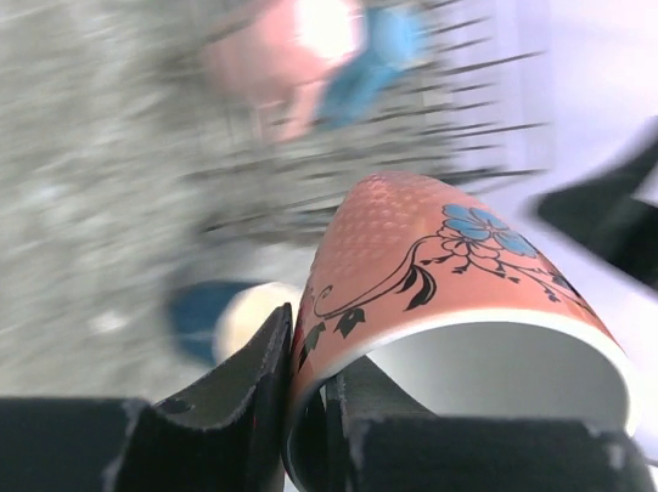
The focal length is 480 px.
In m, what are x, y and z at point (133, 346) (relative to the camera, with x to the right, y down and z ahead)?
(-0.166, 0.086, 0.401)

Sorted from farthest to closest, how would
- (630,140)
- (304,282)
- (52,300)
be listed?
(630,140), (304,282), (52,300)

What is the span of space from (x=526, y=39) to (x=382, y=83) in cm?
36.5

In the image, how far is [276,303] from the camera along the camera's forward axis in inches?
14.73

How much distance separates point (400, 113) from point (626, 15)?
30.4 centimetres

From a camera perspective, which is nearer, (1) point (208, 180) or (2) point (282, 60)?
(2) point (282, 60)

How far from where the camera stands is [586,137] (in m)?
0.670

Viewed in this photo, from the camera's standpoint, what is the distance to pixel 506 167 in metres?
0.757

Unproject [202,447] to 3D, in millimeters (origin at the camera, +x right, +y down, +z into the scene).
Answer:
(-12, 20, 45)

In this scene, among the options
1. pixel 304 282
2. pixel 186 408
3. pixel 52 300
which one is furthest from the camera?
pixel 304 282

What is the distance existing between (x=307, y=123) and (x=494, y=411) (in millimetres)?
304

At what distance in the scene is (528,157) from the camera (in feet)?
2.395

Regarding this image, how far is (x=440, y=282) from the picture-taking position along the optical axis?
0.101 m

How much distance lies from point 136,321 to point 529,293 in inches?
14.69

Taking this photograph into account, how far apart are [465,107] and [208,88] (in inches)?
18.33

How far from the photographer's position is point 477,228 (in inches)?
4.76

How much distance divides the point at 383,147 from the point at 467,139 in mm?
199

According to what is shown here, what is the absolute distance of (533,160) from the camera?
728mm

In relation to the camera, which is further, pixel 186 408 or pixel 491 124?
pixel 491 124

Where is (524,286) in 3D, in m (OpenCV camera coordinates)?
(0.041, 0.008, 0.098)

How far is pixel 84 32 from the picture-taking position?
1.218ft

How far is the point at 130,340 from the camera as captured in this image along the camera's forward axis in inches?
15.75
